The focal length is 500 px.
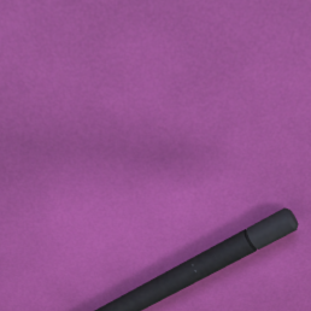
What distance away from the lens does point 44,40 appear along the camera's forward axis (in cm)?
12.2

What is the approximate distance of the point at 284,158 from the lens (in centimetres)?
13.3

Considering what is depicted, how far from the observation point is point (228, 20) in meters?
0.116

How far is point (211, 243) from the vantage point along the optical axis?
14.9 centimetres

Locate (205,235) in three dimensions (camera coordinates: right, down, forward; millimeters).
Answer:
(15, 24, 147)

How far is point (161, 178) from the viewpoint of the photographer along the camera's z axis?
0.139 meters

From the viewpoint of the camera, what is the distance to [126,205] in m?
0.144

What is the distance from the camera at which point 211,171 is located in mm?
136

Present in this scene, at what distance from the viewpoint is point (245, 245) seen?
0.458ft

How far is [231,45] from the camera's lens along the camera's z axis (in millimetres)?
119
